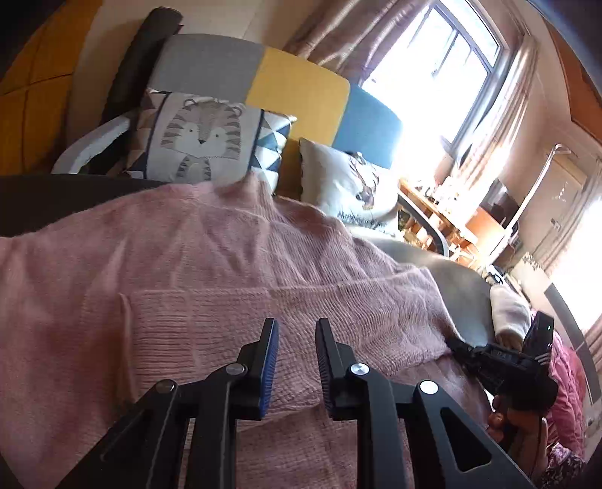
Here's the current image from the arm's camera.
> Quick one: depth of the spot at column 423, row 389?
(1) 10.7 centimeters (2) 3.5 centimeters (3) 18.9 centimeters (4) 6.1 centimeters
(4)
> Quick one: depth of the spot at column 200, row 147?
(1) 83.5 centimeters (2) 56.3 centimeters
(2)
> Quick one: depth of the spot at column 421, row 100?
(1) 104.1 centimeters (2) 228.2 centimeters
(1)
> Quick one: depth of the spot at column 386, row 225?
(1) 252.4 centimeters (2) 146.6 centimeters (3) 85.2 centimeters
(3)
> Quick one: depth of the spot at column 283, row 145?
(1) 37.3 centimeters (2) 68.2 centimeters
(2)
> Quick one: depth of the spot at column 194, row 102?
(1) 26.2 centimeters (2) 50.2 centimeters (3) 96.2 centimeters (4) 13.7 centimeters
(2)
